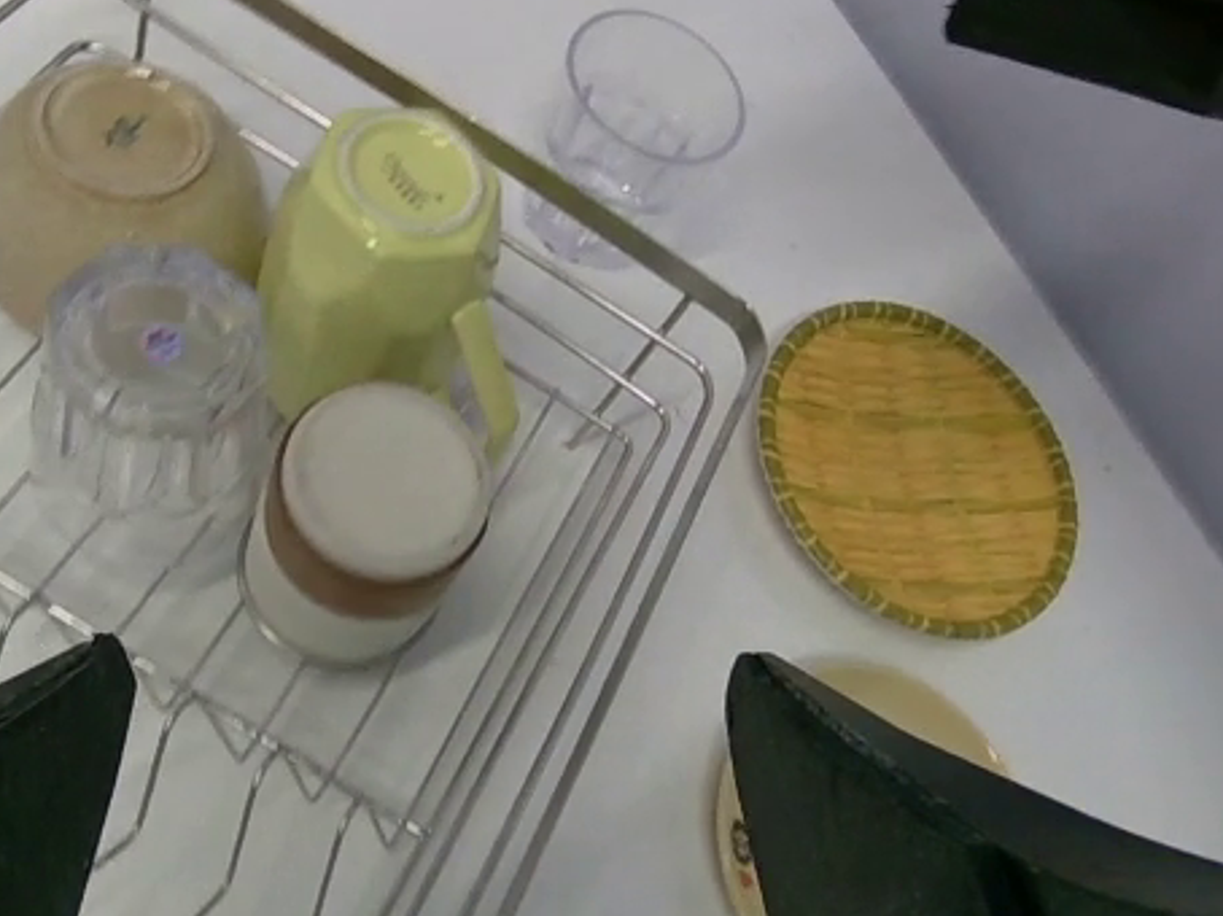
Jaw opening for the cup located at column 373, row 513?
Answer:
approximately 6.4cm
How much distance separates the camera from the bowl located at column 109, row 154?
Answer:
approximately 36.2cm
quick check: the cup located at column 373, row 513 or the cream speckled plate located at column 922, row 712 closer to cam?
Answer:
the cup
